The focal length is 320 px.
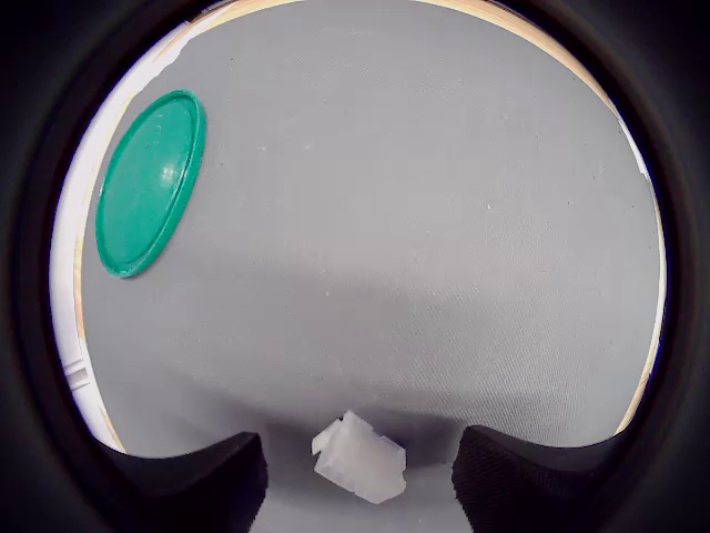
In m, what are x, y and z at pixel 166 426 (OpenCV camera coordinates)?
(-0.089, 0.071, 0.094)

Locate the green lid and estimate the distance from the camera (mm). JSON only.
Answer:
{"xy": [151, 184], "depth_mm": 86}

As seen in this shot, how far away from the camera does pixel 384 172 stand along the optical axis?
8.2 centimetres

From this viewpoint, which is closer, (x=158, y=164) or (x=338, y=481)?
(x=338, y=481)

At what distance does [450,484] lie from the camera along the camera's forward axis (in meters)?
0.08

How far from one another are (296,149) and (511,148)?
0.218 feet

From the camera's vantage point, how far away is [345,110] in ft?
0.27

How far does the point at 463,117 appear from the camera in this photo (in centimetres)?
7.9

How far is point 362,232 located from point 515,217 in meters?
0.04

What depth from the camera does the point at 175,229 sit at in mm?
89

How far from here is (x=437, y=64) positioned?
0.08 meters

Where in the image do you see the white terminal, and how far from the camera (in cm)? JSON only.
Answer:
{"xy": [359, 458], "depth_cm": 6.6}

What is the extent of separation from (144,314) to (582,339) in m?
0.17

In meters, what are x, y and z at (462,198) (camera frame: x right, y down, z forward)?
(0.028, -0.021, 0.080)

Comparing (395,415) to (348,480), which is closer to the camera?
(348,480)

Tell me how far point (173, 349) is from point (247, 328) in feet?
0.12

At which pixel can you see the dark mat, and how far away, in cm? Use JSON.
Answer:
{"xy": [422, 222], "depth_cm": 8.1}

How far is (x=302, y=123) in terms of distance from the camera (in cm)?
8.4

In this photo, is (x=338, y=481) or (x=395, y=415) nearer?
(x=338, y=481)

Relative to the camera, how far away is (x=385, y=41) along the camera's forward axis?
0.262 ft
